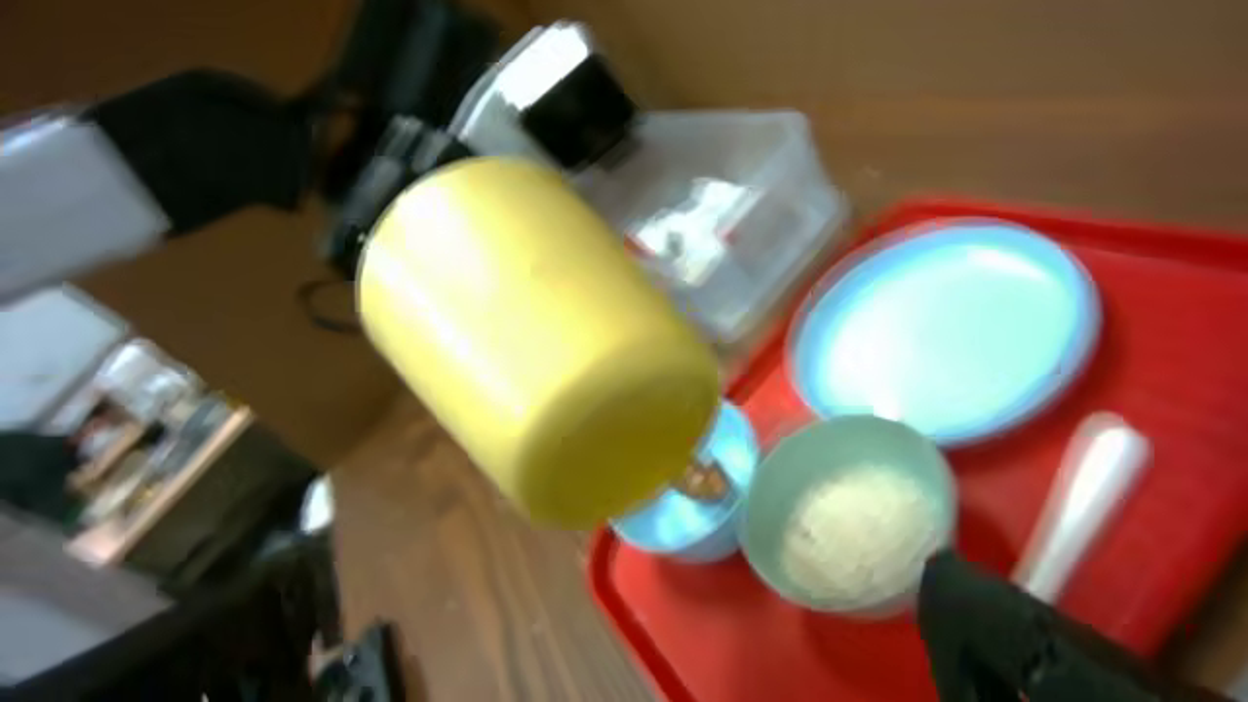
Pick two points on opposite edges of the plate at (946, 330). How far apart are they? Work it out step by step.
Actual span ≈ 19.0 cm
Opposite edges: (813, 294), (1084, 360)
Apparent span = sqrt((1084 - 813)^2 + (360 - 294)^2) = 279 px
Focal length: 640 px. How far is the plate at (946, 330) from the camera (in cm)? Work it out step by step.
Depth = focal length * actual span / apparent span = 640 * 19.0 / 279 = 43.6 cm
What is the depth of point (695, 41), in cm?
81.7
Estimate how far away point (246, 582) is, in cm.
7.8
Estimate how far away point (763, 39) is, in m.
0.72
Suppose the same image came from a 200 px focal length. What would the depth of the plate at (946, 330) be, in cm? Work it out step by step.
Depth = focal length * actual span / apparent span = 200 * 19.0 / 279 = 13.6 cm
